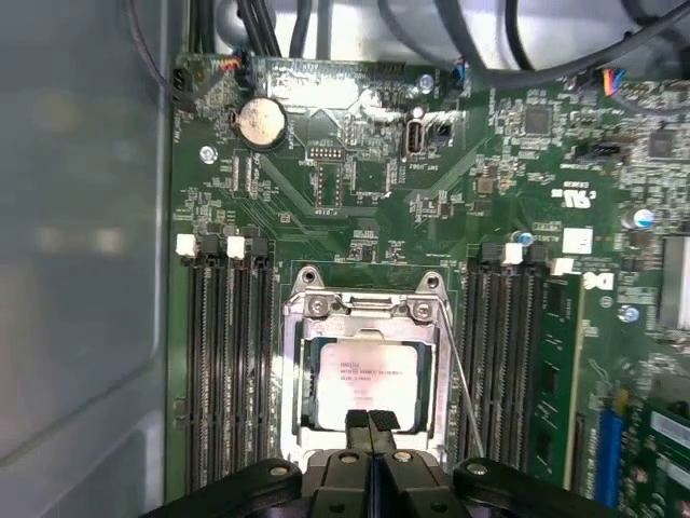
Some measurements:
### How much distance lies between the board seen at (357, 185) and the cpu seen at (363, 376), point to point?
A: 1.0 cm
B: 2.0 cm
C: 8.6 cm
D: 4.1 cm
C

### How much distance lies between pixel (125, 441) and pixel (284, 475), point to point?
A: 9.8 cm
B: 19.1 cm
A

### How much distance lies between pixel (446, 227) and pixel (415, 294), point to point?
A: 1.9 cm
B: 1.1 cm
C: 3.4 cm
C

### How much distance lies between pixel (537, 126) and pixel (645, 248), point to point?
A: 4.6 cm
B: 7.7 cm
C: 12.8 cm
B

